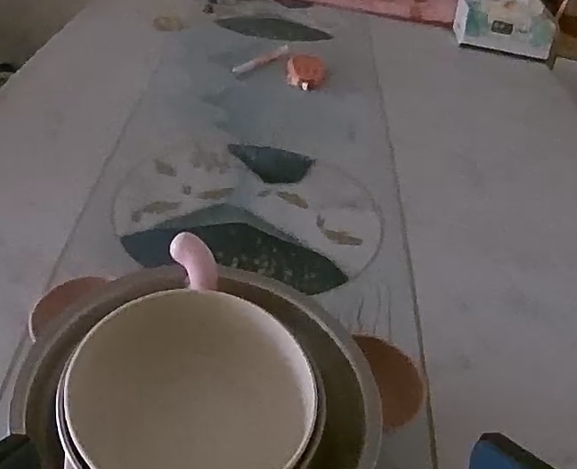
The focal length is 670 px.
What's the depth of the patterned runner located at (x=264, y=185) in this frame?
26 in

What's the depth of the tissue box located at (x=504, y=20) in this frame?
41 in

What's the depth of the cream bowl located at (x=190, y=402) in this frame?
12 in

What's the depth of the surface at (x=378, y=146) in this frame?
30 in

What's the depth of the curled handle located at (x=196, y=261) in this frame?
14 in

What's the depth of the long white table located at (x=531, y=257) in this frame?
24 in

